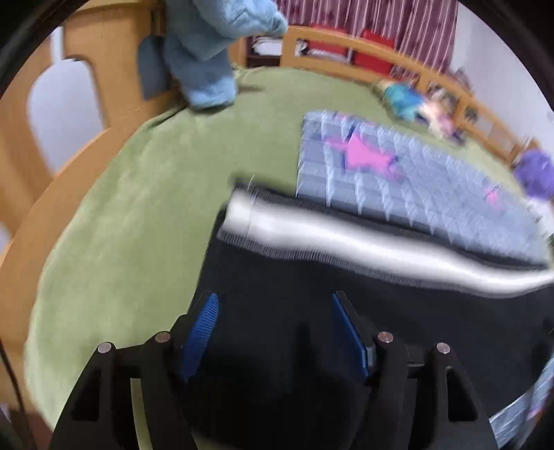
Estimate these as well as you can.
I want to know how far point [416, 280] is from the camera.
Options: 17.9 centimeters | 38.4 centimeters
17.9 centimeters
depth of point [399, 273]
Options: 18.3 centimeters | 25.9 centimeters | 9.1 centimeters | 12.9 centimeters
18.3 centimeters
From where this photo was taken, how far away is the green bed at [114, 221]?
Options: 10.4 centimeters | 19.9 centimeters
19.9 centimeters
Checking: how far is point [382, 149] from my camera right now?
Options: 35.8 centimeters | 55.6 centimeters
35.8 centimeters
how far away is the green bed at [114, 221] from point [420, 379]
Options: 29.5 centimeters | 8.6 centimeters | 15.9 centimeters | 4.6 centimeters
29.5 centimeters
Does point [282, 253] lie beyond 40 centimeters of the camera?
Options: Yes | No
No
